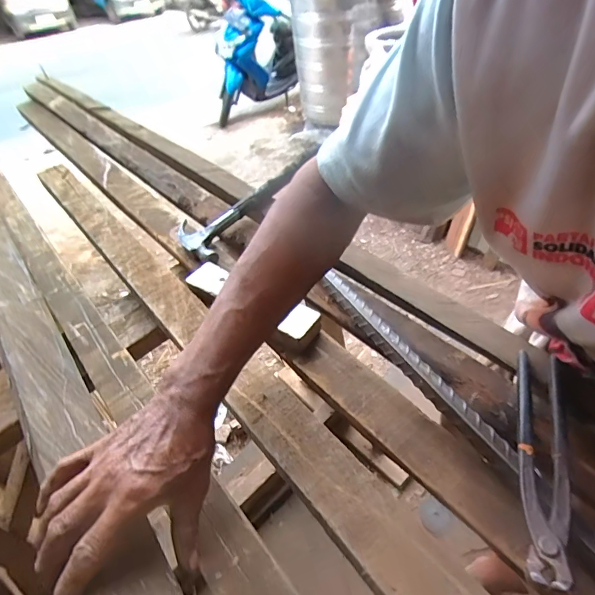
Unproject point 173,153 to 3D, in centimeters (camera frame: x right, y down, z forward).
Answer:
(-26.2, -30.5, 84.1)

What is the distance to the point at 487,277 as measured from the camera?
1.702 meters

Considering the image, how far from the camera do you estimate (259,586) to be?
0.334m

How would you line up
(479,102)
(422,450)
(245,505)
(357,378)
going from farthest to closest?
(245,505) → (357,378) → (422,450) → (479,102)

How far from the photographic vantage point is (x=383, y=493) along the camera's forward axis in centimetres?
35.6

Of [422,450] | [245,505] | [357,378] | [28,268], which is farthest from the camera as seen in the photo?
[245,505]

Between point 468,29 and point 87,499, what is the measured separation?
401mm

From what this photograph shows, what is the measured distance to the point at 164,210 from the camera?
0.737 m

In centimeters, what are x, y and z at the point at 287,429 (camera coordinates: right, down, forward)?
(-1.0, 13.2, 39.8)

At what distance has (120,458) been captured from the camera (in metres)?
0.317

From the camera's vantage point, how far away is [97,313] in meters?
0.570

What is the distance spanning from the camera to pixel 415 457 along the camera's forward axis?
38.5 centimetres

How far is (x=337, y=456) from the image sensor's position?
378mm

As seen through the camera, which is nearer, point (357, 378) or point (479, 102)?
point (479, 102)

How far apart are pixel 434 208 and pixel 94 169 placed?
88.2cm

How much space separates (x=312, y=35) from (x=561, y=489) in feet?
8.283

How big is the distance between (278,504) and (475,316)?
902 mm

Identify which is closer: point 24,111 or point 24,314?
point 24,314

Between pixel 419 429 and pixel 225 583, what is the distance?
22.5cm

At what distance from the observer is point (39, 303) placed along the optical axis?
21.42 inches

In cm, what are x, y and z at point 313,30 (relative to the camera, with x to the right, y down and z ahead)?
(8.6, -149.0, 221.2)

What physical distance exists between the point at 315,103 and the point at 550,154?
106.59 inches

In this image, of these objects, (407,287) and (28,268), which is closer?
(407,287)
